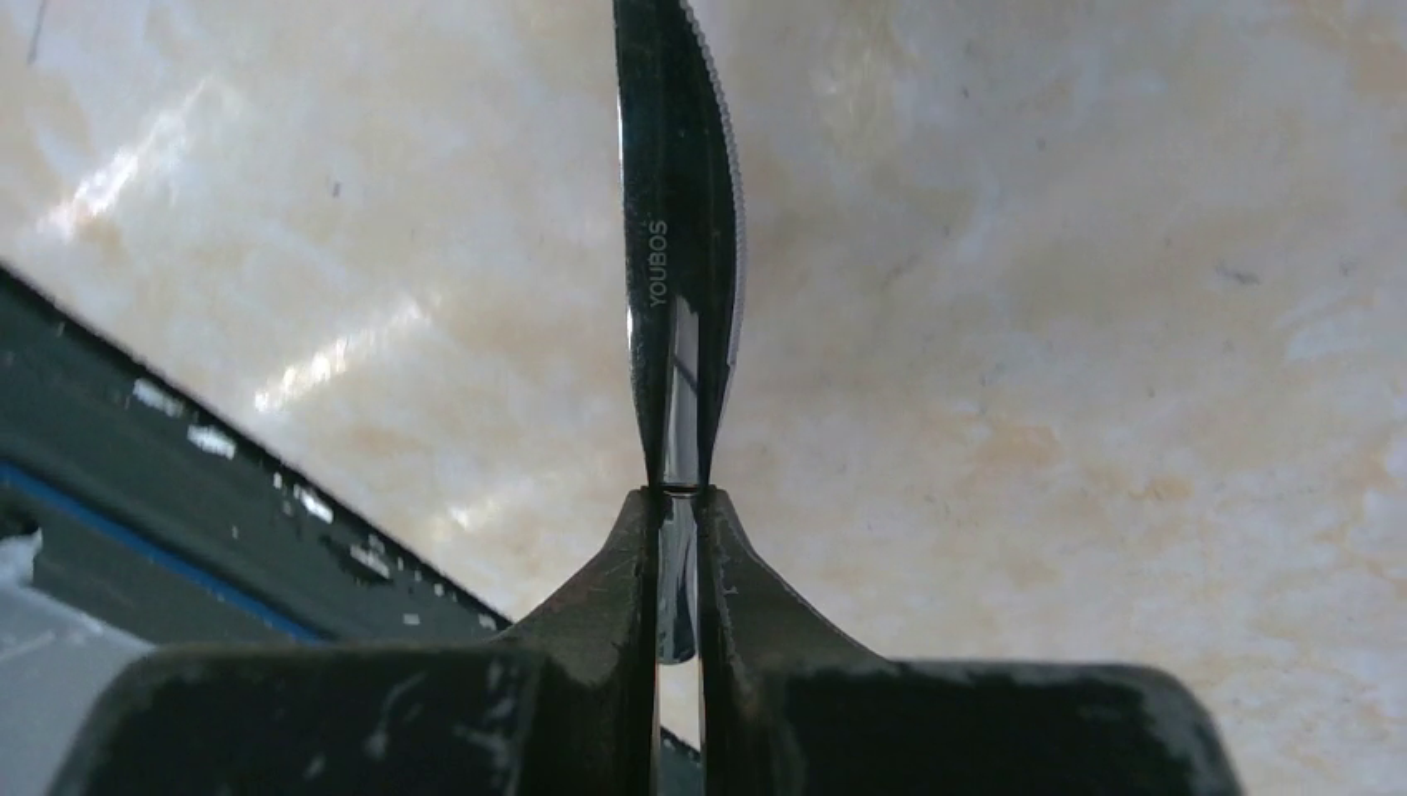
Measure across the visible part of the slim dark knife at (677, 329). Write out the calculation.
True size ≈ 1.5 cm
Edge pixels: (627, 332), (737, 327)
Apparent size = sqrt((737 - 627)^2 + (332 - 327)^2) = 110 px
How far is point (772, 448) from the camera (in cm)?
18.7
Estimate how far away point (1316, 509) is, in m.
0.20
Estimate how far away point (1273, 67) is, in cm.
11.9
